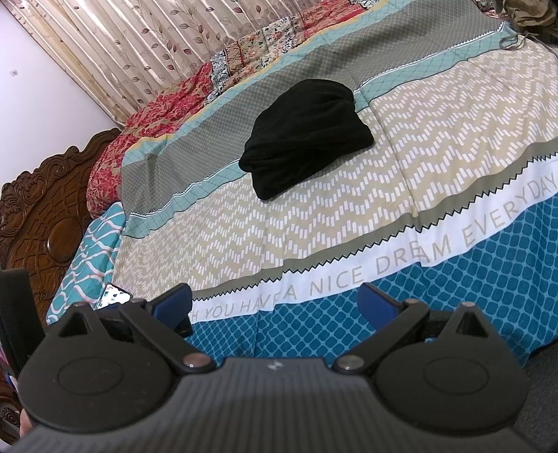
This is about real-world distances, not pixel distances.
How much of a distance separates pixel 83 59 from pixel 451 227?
1.884m

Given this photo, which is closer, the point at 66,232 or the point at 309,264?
the point at 309,264

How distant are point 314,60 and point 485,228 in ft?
1.950

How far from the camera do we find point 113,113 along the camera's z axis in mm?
1333

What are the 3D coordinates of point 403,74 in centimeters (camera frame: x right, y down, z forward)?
(24.8, -28.8, 39.6)

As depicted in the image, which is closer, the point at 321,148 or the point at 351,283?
the point at 351,283

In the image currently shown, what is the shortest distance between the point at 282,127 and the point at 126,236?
65.6cm

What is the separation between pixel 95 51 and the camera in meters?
1.028

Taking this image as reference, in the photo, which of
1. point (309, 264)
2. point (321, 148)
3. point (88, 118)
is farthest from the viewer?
point (88, 118)

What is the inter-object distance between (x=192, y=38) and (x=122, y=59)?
18.50 inches

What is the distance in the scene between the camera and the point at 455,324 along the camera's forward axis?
6.6 centimetres

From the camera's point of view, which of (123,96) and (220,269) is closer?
(220,269)

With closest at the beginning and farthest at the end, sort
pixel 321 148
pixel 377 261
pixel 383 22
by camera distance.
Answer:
1. pixel 377 261
2. pixel 321 148
3. pixel 383 22

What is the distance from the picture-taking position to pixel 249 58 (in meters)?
0.910

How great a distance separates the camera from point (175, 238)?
1.923ft

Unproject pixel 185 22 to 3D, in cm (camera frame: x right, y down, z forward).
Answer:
(-46.1, -104.4, 99.1)

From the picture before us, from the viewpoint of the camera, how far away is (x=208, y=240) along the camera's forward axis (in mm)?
468

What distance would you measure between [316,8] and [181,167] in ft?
2.811

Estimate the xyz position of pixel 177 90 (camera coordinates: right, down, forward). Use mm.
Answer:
(-471, -652, 1092)

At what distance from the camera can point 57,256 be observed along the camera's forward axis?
81.0cm

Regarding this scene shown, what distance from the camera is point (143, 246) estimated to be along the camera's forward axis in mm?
720

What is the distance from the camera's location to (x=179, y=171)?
0.767 meters

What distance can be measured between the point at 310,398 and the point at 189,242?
0.501 metres
